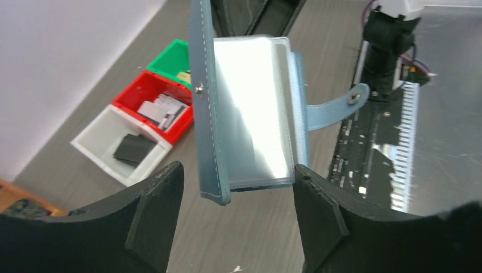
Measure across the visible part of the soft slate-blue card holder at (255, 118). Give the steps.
Physical size: about 11.5 cm
Edges: (207, 198), (285, 37)
Size in the image = sqrt((285 - 207)^2 + (198 - 37)^2) = 179 px
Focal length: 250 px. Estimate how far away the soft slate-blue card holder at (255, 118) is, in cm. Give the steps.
Distance = focal length * physical size / size in the image = 250 * 11.5 / 179 = 16.1 cm
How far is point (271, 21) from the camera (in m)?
0.17
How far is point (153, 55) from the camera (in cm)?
76.1
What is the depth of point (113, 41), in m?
0.79
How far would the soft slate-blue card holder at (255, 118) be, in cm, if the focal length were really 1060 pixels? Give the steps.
Distance = focal length * physical size / size in the image = 1060 * 11.5 / 179 = 68.1 cm
